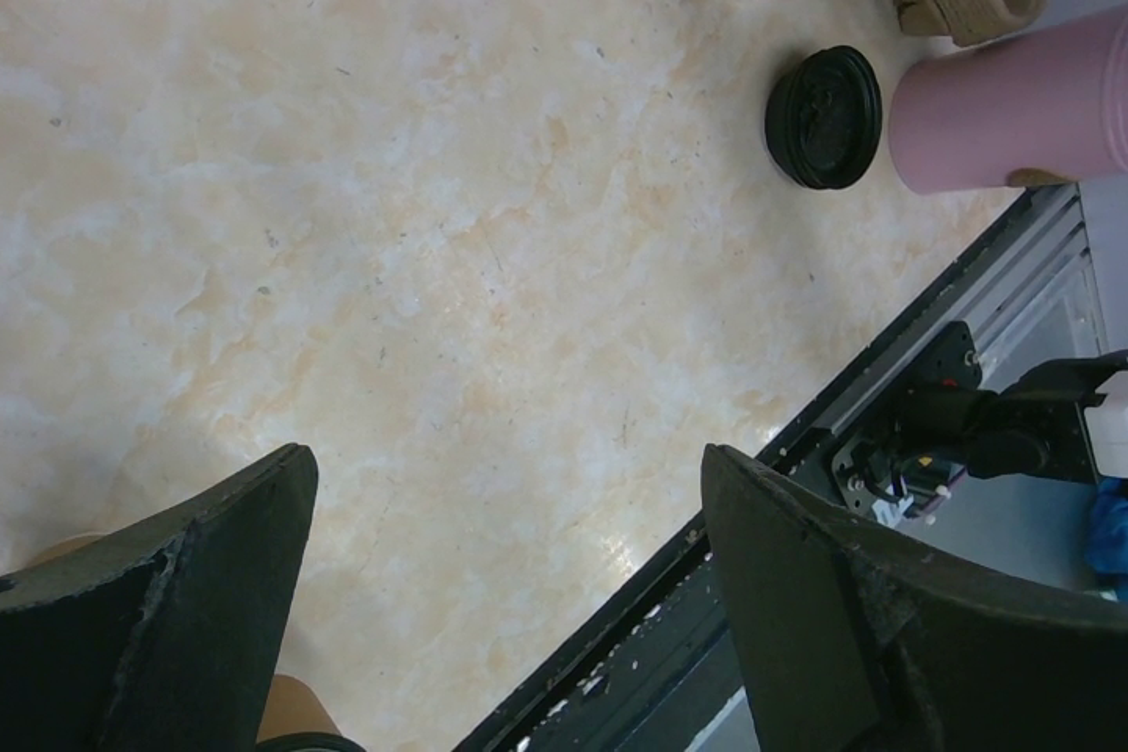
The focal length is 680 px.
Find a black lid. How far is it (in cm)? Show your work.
Pixel: (824, 105)
Edge pixels: (823, 50), (823, 188)
Span in pixels = 188 − 50 = 138 px
Physical span ≈ 9.0 cm
Depth = focal length × physical span ÷ span in pixels = 680 × 9.0 ÷ 138 = 44.3 cm
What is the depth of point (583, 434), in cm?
43.3
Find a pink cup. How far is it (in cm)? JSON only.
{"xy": [1023, 110], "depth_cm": 45.2}
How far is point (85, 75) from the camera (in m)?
0.289
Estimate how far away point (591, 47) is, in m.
0.399
